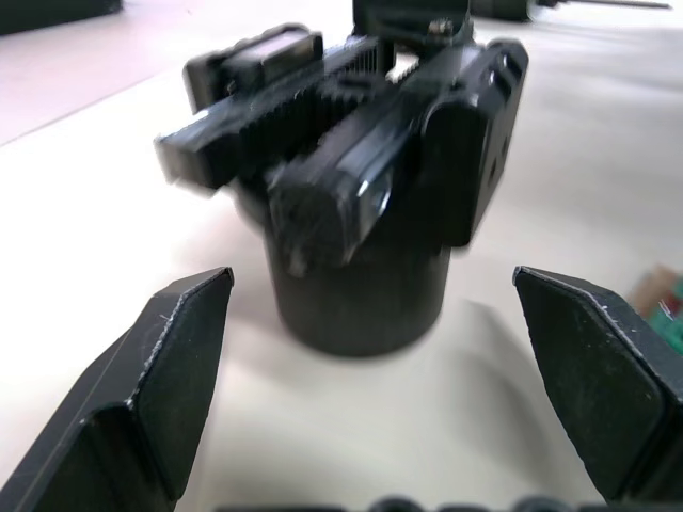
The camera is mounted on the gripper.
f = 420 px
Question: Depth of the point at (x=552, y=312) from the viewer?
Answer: The depth is 8.5 cm.

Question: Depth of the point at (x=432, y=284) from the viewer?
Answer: The depth is 10.2 cm.

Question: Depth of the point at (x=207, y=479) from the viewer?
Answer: The depth is 8.2 cm.

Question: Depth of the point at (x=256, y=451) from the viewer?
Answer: The depth is 8.6 cm.

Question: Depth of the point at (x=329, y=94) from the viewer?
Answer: The depth is 7.5 cm.

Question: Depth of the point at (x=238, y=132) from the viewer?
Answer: The depth is 6.1 cm.

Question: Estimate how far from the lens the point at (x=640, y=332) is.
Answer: 6.5 cm or so.

